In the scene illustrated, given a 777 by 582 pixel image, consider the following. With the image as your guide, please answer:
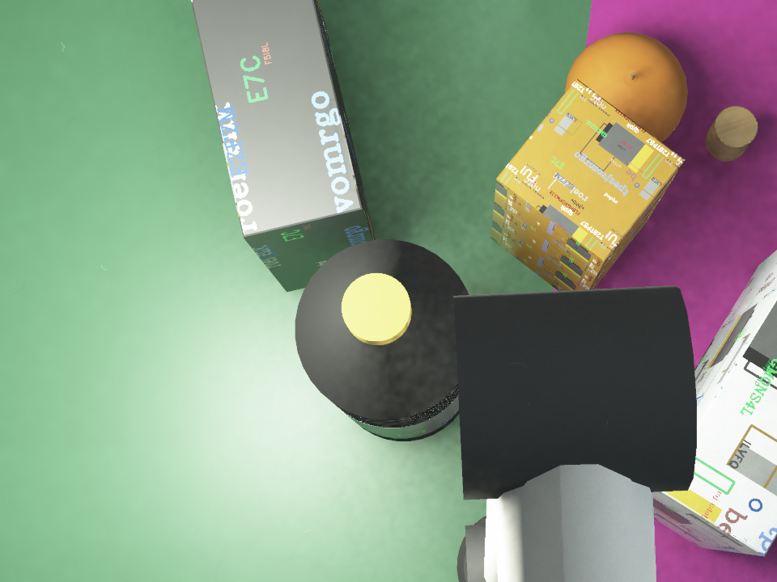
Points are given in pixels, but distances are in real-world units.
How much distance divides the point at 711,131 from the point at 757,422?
26.9cm

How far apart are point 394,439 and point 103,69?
0.31 metres

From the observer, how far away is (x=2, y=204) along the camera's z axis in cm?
101.6

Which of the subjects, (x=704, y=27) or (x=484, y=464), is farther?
(x=704, y=27)

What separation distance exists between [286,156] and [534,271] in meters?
0.24

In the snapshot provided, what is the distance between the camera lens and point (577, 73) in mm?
954

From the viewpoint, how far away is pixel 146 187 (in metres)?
1.01

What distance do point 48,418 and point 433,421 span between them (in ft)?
0.90

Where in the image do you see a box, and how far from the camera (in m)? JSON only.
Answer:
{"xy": [579, 190], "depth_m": 0.814}

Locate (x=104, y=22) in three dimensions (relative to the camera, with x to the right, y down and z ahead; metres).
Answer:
(-0.187, -0.177, 1.031)

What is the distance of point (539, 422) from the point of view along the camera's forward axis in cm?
37.8

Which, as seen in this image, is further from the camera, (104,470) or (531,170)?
(104,470)

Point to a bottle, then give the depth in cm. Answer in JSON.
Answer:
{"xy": [384, 337], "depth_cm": 67.9}

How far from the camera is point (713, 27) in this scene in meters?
1.01

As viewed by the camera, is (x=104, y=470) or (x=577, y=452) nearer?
(x=577, y=452)

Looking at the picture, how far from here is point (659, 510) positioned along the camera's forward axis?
2.890 ft

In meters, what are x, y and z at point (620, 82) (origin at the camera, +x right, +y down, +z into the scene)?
(0.139, -0.125, 0.937)

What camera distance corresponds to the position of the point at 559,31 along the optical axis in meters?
1.01

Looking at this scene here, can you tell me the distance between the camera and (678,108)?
95.0 centimetres
